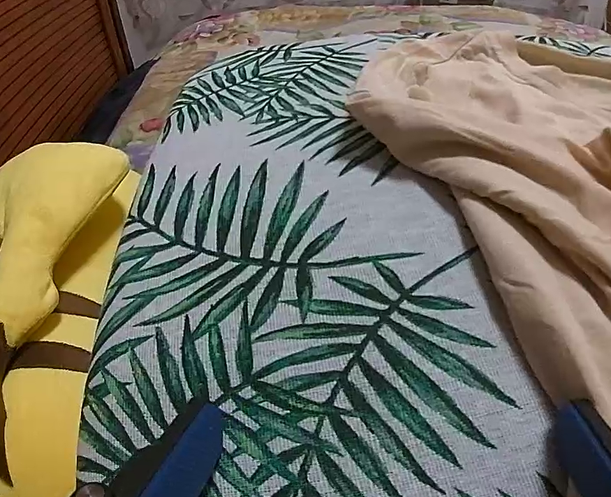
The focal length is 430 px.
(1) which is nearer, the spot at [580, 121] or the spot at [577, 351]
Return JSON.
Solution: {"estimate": "spot at [577, 351]"}
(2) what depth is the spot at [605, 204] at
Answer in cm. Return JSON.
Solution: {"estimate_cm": 13.0}
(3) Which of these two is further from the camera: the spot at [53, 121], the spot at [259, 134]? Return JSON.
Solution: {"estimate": "spot at [53, 121]"}
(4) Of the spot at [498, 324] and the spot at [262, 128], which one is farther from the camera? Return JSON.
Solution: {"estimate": "spot at [262, 128]"}
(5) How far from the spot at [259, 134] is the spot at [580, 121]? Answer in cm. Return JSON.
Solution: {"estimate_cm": 16.6}
